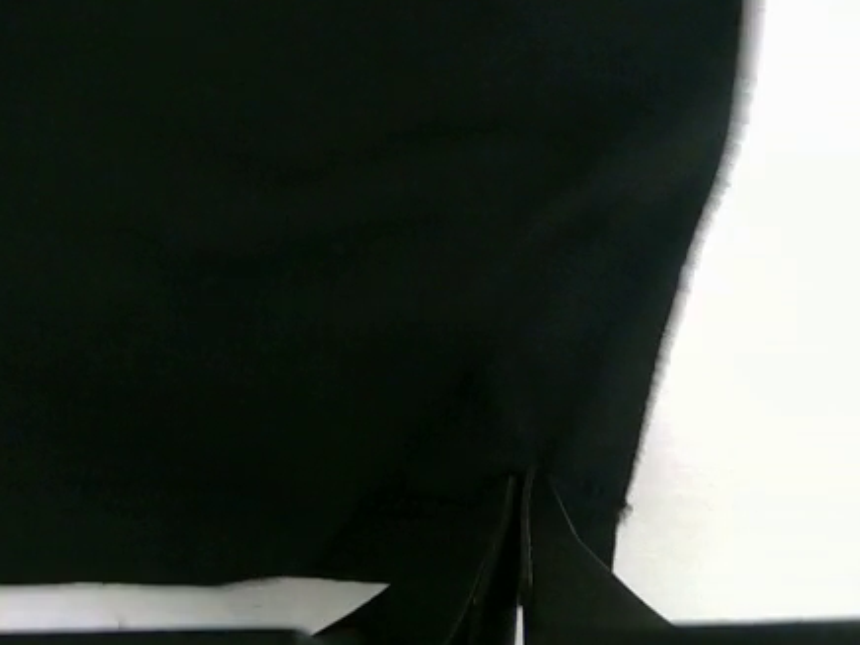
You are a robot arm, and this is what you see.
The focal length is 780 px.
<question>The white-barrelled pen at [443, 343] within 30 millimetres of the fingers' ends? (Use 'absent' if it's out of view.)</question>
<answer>absent</answer>
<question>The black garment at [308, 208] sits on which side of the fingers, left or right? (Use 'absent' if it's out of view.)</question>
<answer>Left</answer>
